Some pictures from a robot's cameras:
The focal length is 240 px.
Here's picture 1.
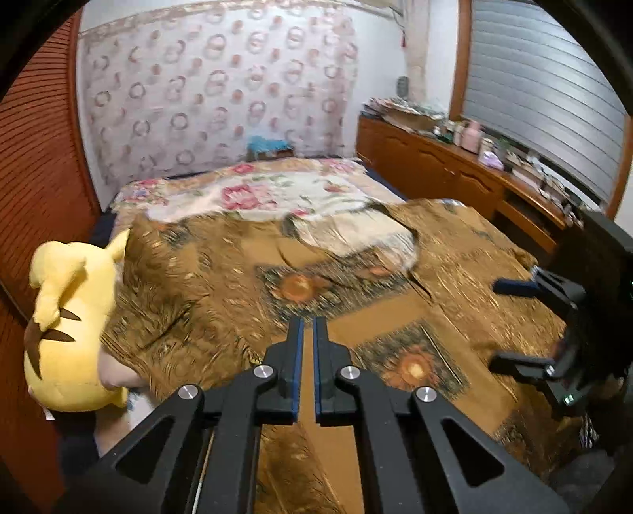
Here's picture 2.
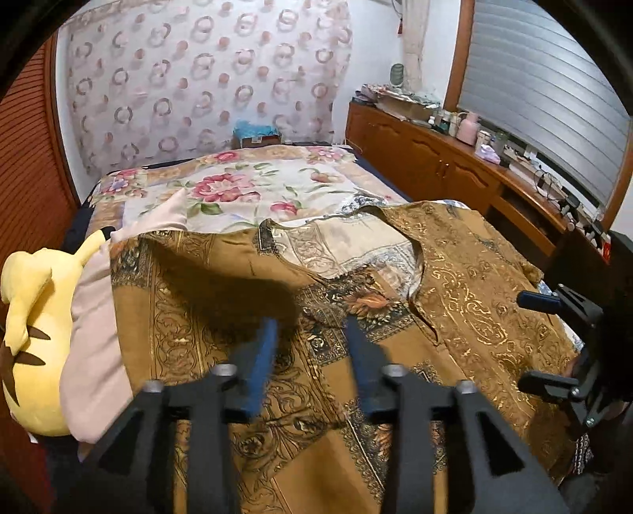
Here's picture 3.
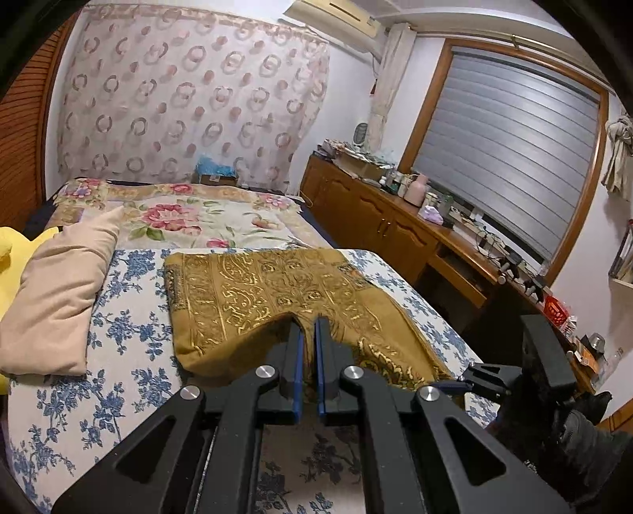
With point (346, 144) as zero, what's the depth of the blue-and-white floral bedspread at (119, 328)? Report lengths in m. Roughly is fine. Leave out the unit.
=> -1.5
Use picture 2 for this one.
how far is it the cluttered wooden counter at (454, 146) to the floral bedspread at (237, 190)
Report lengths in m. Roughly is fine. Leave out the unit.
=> 1.2
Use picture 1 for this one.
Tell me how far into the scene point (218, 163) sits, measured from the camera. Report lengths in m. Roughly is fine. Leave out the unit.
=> 1.7
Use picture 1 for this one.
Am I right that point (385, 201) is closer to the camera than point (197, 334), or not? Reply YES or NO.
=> NO
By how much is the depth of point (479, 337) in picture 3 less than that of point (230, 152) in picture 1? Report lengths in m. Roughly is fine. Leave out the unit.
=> 1.0
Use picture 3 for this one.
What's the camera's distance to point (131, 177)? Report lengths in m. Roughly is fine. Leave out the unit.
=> 1.5
